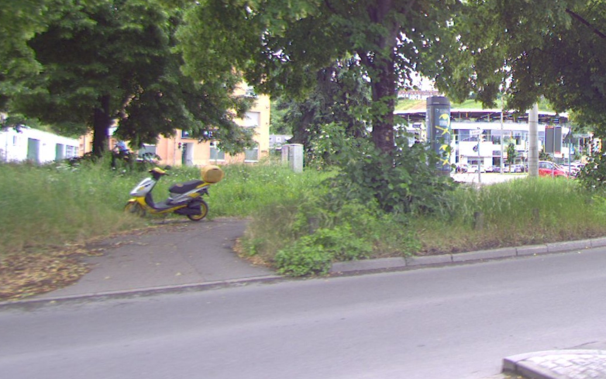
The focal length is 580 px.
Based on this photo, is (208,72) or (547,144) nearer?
(208,72)

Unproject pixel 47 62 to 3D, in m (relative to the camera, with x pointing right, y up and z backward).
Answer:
(-7.15, 3.52, -17.87)

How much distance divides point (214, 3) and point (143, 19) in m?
7.98

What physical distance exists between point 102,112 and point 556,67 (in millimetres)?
15782

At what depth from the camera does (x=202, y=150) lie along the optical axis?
62501 millimetres

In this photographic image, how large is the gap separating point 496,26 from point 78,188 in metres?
10.5

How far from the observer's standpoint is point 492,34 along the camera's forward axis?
16012mm

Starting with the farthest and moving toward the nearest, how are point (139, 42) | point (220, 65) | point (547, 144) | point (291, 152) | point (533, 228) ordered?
point (547, 144)
point (291, 152)
point (139, 42)
point (220, 65)
point (533, 228)

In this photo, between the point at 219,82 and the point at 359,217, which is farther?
the point at 219,82

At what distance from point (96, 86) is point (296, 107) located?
11951 millimetres

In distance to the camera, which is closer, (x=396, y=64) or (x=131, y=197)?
(x=396, y=64)

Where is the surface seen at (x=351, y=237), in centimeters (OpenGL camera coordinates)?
(73, -68, -856)

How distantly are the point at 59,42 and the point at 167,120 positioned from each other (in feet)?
12.6

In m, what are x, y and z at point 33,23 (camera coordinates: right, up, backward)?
(-3.96, 2.41, -9.33)

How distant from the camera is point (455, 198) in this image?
1036cm

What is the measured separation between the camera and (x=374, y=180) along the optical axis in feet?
33.5

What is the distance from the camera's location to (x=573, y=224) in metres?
10.3

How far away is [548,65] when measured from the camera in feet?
50.3

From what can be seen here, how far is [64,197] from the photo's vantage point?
38.2 ft

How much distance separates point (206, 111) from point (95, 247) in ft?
47.9

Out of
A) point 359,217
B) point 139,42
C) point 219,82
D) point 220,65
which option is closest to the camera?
point 359,217

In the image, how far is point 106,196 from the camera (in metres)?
13.4

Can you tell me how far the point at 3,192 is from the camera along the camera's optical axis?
9.77 meters
